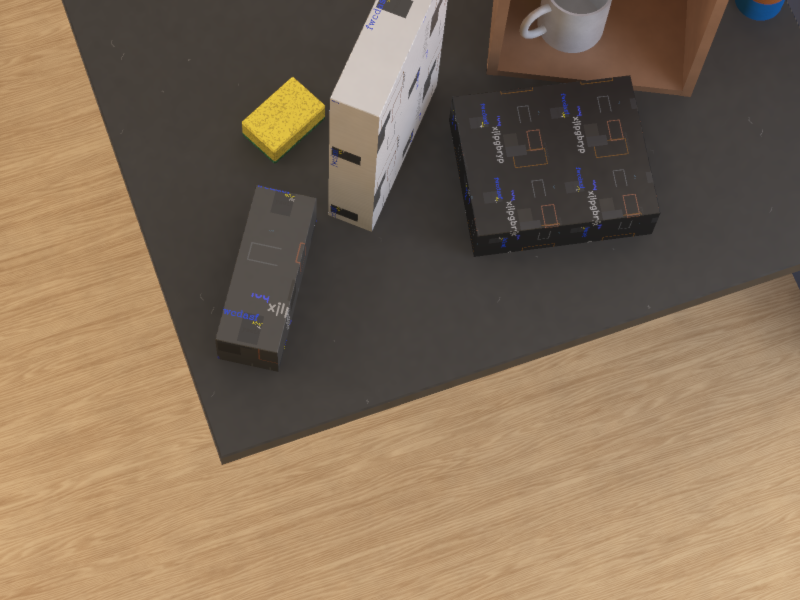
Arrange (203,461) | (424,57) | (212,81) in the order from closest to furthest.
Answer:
(424,57), (212,81), (203,461)

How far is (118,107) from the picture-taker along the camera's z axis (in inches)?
92.16

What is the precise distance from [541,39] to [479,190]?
0.804 feet

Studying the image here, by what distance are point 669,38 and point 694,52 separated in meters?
0.101

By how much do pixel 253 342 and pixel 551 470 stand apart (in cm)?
81.2

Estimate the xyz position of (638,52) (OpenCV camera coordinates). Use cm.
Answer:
(28.9, -30.0, 238.1)

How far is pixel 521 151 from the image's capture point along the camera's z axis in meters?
2.271

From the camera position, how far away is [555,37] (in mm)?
2355

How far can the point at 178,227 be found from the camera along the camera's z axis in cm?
228.9

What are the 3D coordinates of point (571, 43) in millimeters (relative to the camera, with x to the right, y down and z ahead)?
(206, -308, 2355)

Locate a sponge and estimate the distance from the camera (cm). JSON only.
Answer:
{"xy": [283, 120], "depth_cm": 230.6}

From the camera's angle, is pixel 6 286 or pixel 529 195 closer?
pixel 529 195

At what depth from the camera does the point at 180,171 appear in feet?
7.593

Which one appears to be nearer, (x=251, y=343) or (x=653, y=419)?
(x=251, y=343)

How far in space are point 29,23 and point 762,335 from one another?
1.236 metres

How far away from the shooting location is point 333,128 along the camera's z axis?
2.081 m

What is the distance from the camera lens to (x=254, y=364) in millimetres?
2223

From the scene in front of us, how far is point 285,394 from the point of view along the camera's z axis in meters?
2.221
